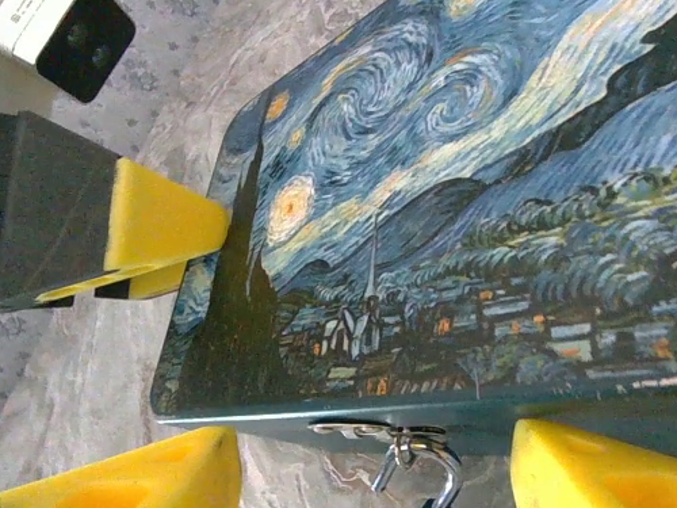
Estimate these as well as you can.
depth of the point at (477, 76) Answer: 0.117 meters
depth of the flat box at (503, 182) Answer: 0.100 meters
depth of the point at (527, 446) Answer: 0.083 meters
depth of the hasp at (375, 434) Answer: 0.119 meters
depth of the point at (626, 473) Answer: 0.069 meters
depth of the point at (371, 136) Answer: 0.141 meters
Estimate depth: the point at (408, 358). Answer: 0.101 meters
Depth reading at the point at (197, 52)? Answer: 0.638 meters
